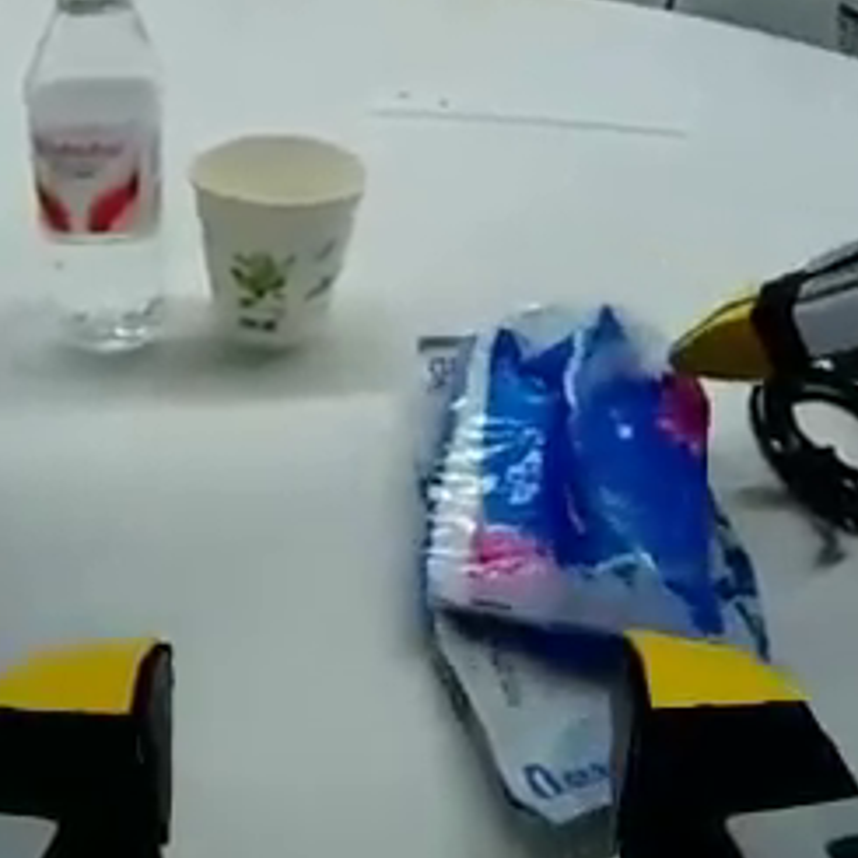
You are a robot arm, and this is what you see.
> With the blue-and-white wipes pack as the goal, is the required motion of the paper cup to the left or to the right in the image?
Right.
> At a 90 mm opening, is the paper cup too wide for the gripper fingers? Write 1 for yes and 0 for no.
0
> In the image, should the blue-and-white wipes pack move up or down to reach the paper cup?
Up.
